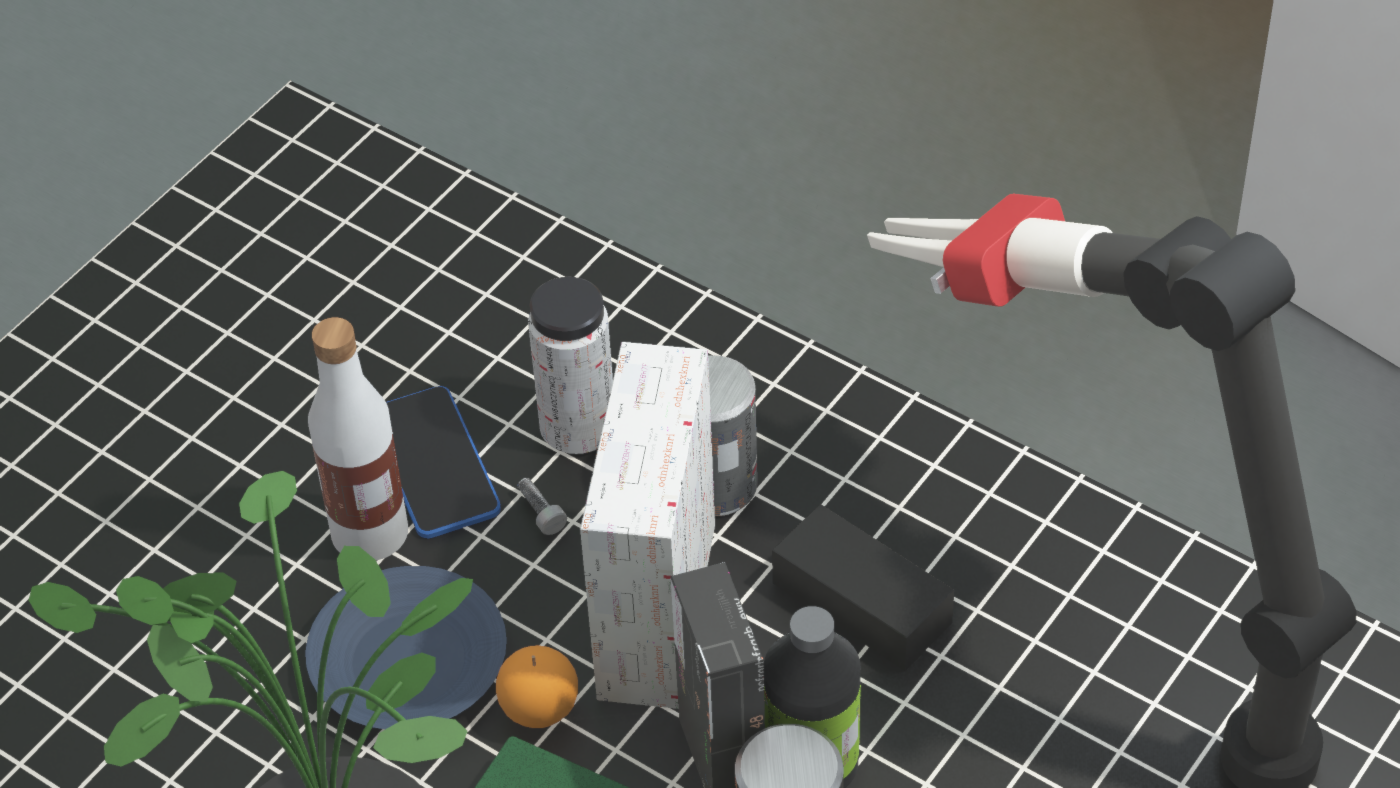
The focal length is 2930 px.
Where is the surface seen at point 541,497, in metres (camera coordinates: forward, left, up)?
(2.273, 0.123, -0.080)

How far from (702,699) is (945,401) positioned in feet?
4.792

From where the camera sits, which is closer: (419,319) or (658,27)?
(419,319)

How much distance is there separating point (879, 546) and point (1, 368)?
74.5 cm

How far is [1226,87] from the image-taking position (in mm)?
3762

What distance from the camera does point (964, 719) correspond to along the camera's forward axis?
7.045 ft

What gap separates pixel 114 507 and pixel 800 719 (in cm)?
60.8

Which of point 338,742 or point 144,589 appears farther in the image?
point 338,742

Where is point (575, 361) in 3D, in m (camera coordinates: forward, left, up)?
(2.230, 0.095, 0.025)

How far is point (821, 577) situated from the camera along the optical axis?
85.87 inches

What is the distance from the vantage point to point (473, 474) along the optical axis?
230.0 centimetres

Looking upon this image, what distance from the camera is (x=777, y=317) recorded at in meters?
3.527

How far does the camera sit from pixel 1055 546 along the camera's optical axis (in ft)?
7.375

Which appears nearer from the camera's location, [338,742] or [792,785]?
[338,742]

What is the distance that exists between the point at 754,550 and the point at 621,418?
23.0 centimetres

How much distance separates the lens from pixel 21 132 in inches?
148.50

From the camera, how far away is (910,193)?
3.655 m
